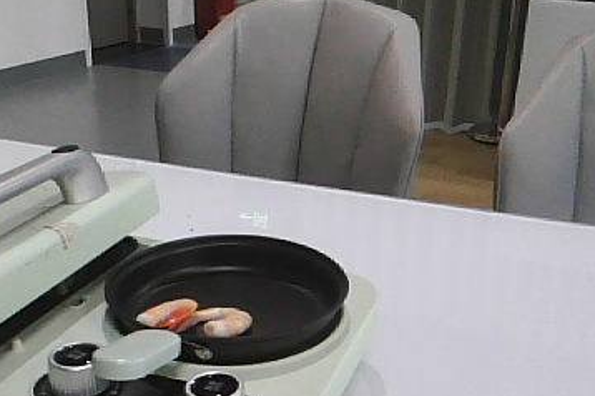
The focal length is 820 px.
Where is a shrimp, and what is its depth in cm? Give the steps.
Pixel: (173, 313)
Edges: (143, 324), (193, 311)
Apparent span = √((193 - 143)² + (324 - 311)²) = 52 px
True span ≈ 3.4 cm
Distance = focal length × true span / apparent span = 820 × 3.4 / 52 = 53.6 cm
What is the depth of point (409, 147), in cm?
127.5
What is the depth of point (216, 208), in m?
0.909
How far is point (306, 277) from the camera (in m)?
0.602
